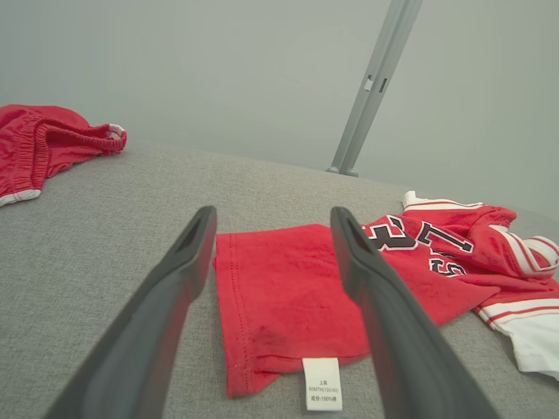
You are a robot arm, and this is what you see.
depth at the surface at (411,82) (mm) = 728
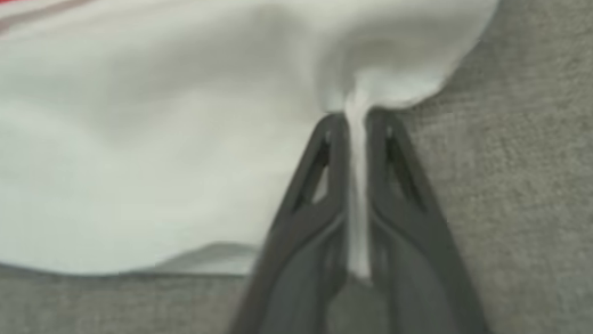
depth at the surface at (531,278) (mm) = 92
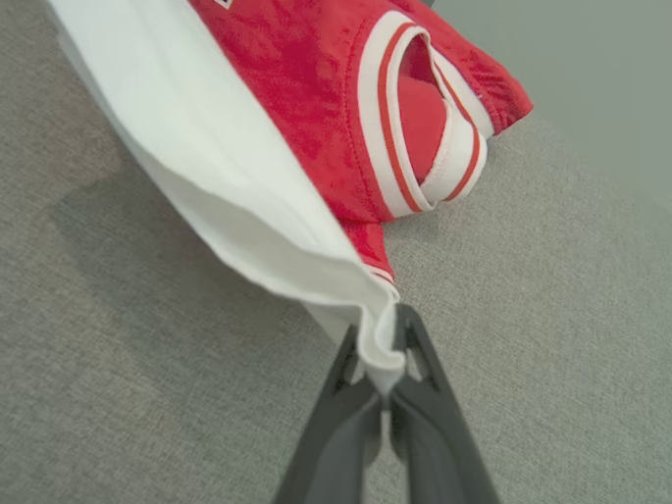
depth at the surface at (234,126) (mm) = 112
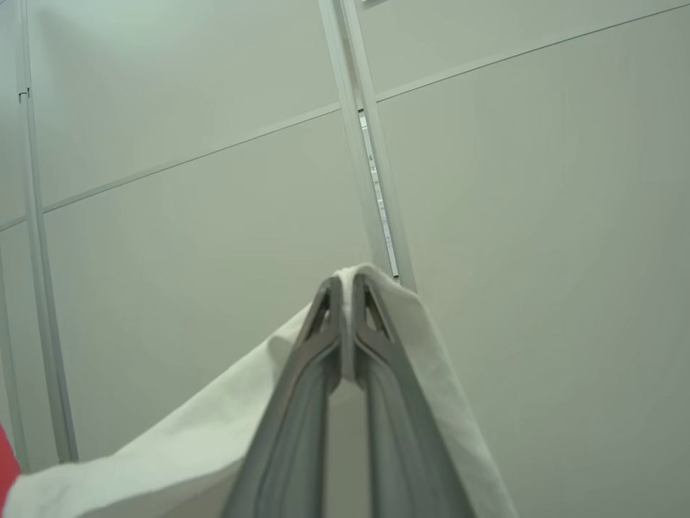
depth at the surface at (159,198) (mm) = 926
